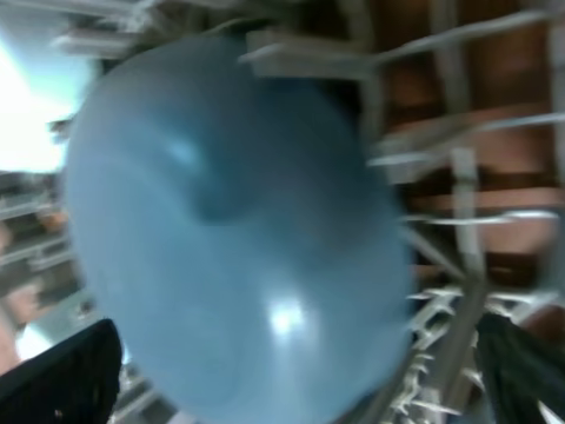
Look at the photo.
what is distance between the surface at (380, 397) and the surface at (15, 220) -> 15.6 in or so.
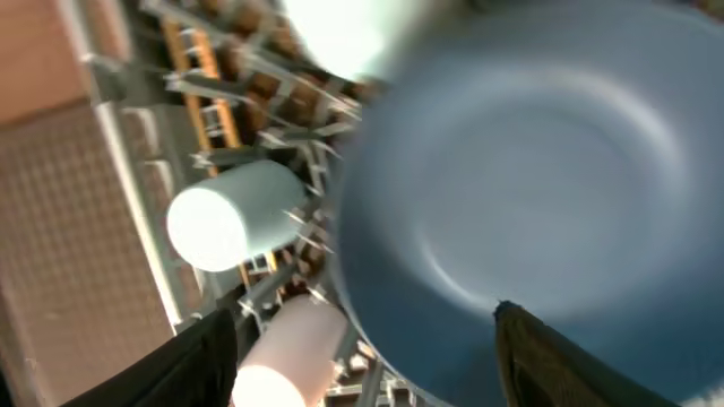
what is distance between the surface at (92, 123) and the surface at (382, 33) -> 12.4 in or so.
